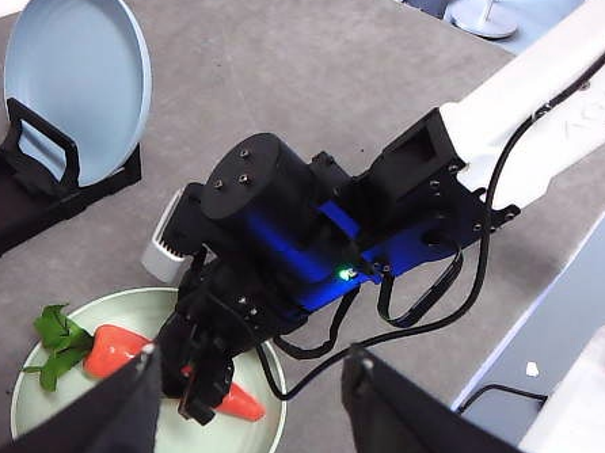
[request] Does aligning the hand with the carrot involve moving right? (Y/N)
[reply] N.
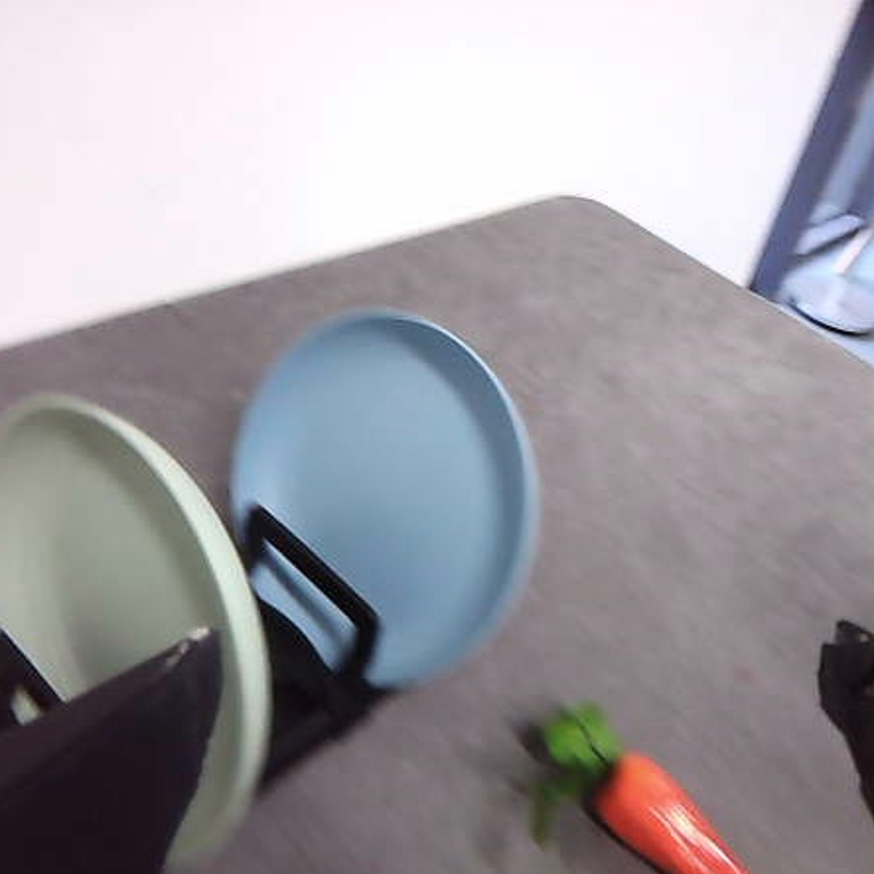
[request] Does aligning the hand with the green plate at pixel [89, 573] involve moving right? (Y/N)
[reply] N.
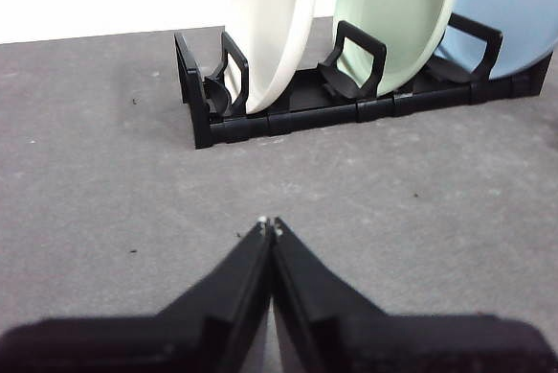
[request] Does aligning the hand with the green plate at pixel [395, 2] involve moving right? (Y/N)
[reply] Y.
